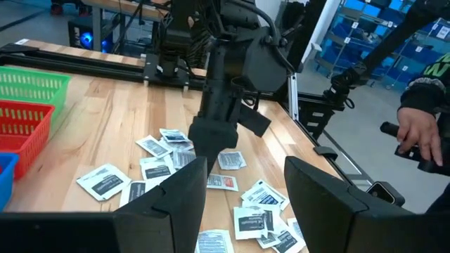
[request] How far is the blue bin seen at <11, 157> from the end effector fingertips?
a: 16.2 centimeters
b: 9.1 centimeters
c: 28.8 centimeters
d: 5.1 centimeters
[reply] c
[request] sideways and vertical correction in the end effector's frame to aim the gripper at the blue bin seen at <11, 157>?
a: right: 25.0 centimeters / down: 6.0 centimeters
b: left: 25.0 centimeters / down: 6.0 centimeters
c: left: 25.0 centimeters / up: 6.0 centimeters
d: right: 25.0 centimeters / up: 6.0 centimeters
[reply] b
